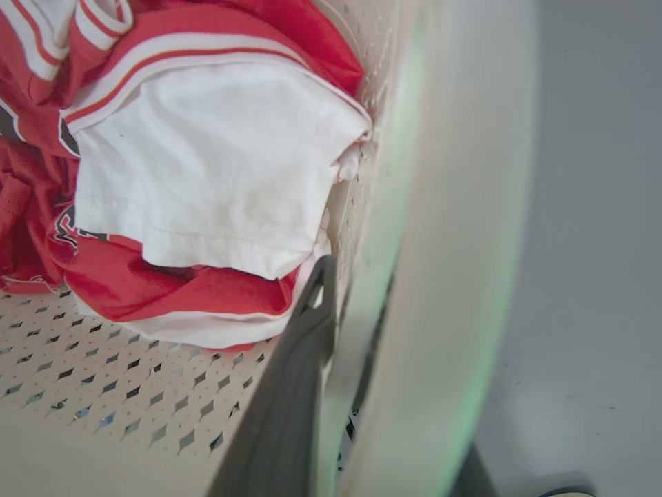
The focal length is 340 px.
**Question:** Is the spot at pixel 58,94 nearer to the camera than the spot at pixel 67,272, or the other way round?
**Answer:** the spot at pixel 58,94

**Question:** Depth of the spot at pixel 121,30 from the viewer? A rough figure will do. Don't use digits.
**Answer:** fifteen centimetres

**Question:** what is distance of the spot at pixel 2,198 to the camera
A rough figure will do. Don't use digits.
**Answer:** twenty-one centimetres

